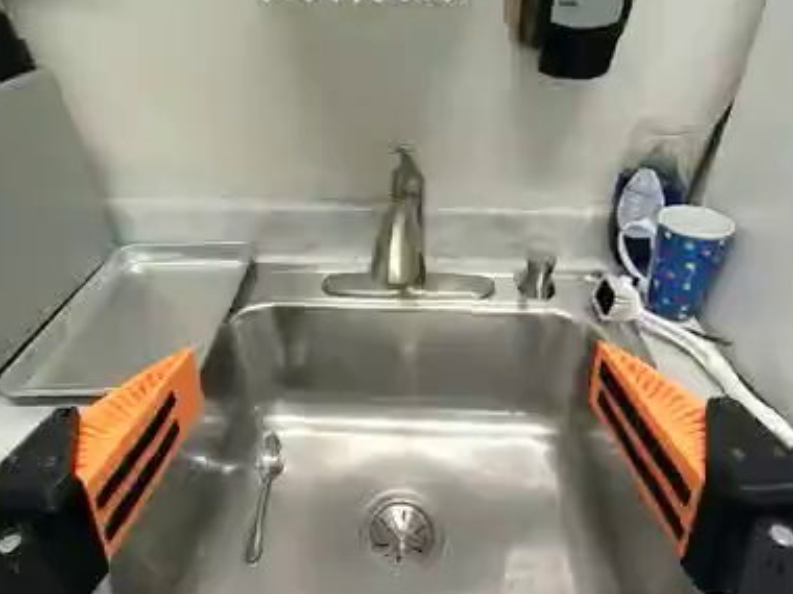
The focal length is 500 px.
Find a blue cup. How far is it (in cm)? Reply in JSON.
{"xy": [693, 234], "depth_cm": 61.4}
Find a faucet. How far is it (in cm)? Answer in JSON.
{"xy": [397, 274], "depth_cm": 49.6}
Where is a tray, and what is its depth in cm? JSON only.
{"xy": [155, 301], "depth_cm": 73.3}
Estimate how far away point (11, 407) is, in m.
0.576
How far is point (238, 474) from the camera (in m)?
0.712
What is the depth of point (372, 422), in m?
0.781
